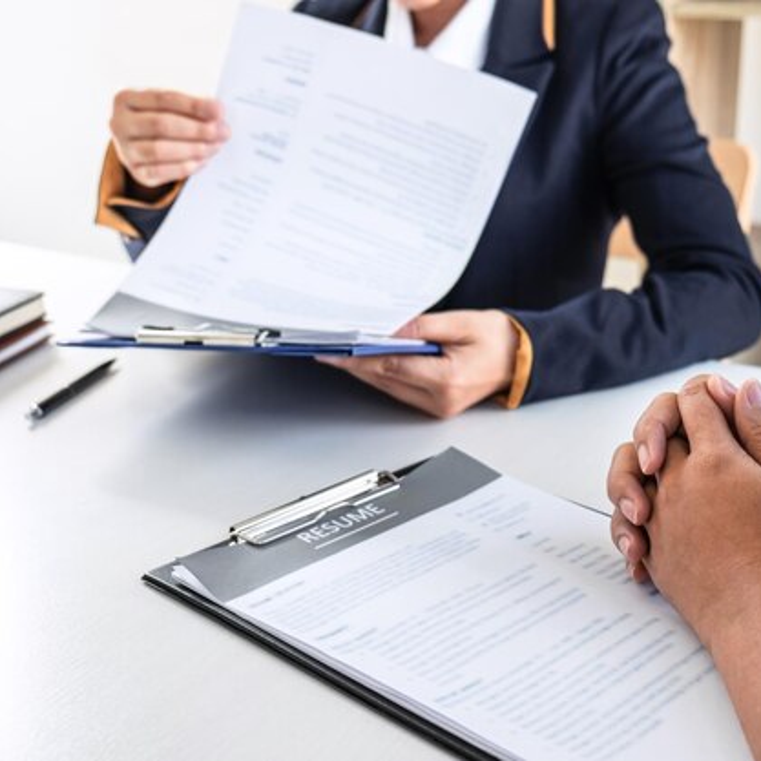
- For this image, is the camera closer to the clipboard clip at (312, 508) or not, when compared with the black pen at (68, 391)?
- yes
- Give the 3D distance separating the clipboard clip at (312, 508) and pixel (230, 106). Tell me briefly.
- Around 0.44 meters, point to point.
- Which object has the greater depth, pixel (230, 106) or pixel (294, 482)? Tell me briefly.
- pixel (230, 106)
